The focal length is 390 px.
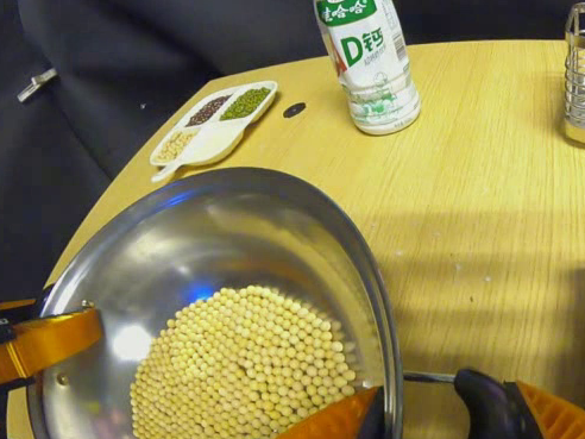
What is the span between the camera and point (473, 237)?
0.219 metres

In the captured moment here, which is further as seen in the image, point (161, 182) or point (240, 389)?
point (161, 182)

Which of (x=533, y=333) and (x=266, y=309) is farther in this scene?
(x=266, y=309)

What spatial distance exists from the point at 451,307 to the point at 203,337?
0.520 ft

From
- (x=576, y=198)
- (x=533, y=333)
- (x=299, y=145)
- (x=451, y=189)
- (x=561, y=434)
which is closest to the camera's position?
(x=561, y=434)

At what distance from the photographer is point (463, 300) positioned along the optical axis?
194 millimetres

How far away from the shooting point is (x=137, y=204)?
0.249 m

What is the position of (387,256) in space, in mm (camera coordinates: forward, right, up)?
(242, 61, -27)

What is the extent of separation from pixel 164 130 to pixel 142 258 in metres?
0.415

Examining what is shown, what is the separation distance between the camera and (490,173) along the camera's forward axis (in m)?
0.249

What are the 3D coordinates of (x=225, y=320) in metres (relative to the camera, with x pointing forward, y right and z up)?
(0.240, -0.047, -0.071)

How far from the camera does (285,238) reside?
209 mm

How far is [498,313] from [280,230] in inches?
5.12

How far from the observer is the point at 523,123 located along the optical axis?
0.270m

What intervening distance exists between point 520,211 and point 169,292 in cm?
25.1

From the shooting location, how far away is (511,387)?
0.106 m

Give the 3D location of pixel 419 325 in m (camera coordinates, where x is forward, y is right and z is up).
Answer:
(0.197, 0.067, -0.068)

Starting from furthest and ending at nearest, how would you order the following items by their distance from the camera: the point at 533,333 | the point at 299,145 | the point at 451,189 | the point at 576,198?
the point at 299,145, the point at 451,189, the point at 576,198, the point at 533,333

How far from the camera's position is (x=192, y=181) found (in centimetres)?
23.4

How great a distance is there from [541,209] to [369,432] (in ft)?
0.640

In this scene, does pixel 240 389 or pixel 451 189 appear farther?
pixel 451 189

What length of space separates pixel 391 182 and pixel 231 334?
0.173m

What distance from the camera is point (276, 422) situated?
0.178m
